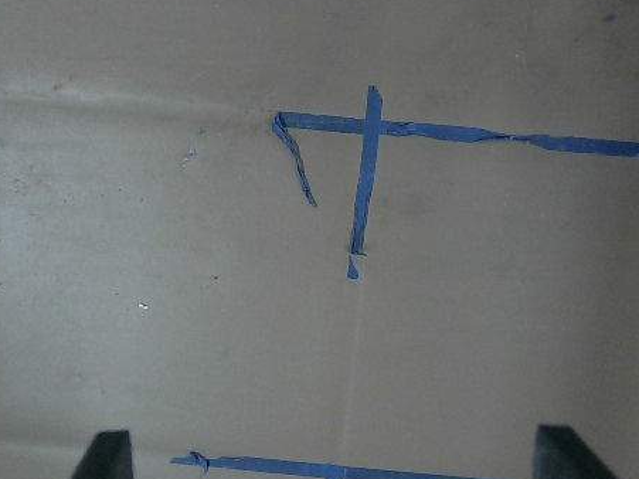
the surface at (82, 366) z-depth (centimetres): 45
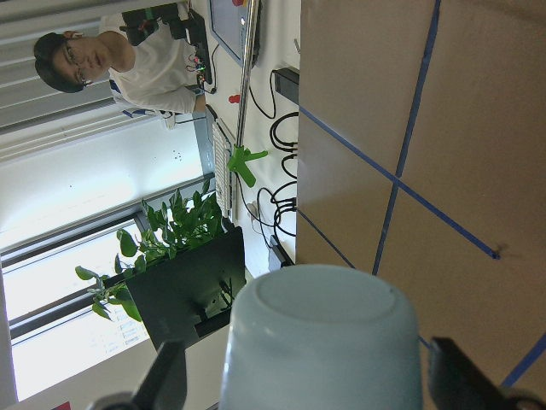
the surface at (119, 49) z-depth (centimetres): 138
